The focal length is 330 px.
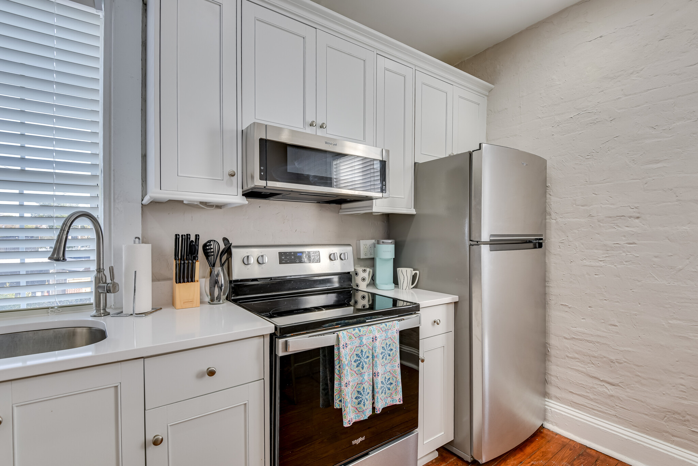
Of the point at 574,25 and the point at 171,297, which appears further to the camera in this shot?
the point at 574,25

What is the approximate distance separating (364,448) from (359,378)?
349mm

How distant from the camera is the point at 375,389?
4.87 feet

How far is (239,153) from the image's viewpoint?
5.19 ft

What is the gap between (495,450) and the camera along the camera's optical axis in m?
1.85

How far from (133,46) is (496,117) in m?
2.41

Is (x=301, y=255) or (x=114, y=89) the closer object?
(x=114, y=89)

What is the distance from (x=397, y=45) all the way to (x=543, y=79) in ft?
3.60

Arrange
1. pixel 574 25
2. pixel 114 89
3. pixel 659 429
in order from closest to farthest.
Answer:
pixel 114 89
pixel 659 429
pixel 574 25

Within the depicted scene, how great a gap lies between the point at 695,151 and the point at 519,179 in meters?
0.80

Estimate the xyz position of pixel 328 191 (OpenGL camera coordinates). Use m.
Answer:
(-0.11, 0.21, -1.73)

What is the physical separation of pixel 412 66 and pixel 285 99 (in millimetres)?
997

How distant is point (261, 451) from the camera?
128 centimetres

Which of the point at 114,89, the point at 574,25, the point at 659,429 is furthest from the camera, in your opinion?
the point at 574,25

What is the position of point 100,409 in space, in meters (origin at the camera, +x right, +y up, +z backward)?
(-0.75, -0.53, -1.00)

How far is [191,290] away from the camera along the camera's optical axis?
1.59 meters

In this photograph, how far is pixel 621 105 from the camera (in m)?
1.96

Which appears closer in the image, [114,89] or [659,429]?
[114,89]

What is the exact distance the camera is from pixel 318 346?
1.35 metres

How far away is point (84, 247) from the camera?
1520 millimetres

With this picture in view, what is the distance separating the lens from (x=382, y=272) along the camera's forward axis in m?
2.21

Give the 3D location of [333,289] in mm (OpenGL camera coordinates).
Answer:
(-96, -354, -2072)

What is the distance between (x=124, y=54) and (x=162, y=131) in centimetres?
48
